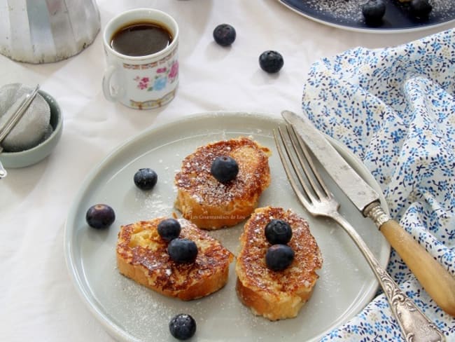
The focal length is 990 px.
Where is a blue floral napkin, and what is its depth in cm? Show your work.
Location: (397, 153)
Edges: (386, 48), (401, 338)
Apparent size = √((401 − 386)² + (338 − 48)²) = 290 px
Physical size ≈ 20.5 cm
Distance from the camera = focal length × physical size ÷ apparent size = 990 × 20.5 ÷ 290 = 70.0 cm
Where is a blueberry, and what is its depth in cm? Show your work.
Location: (100, 216)
Edges: (85, 217), (115, 215)
Apparent size = √((115 − 85)² + (217 − 215)²) = 30 px
Physical size ≈ 1.9 cm
Distance from the camera = focal length × physical size ÷ apparent size = 990 × 1.9 ÷ 30 = 62.7 cm
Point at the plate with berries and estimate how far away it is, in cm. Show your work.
Location: (157, 193)
Edges: (67, 219), (383, 266)
Apparent size = √((383 − 67)² + (266 − 219)²) = 319 px
Physical size ≈ 20.7 cm
Distance from the camera = focal length × physical size ÷ apparent size = 990 × 20.7 ÷ 319 = 64.2 cm
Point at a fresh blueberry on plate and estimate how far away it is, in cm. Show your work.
Location: (279, 256)
Edges: (265, 262), (293, 251)
Apparent size = √((293 − 265)² + (262 − 251)²) = 30 px
Physical size ≈ 1.8 cm
Distance from the camera = focal length × physical size ÷ apparent size = 990 × 1.8 ÷ 30 = 59.4 cm
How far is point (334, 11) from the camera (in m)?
0.81
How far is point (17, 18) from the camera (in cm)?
75.3
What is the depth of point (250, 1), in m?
0.84
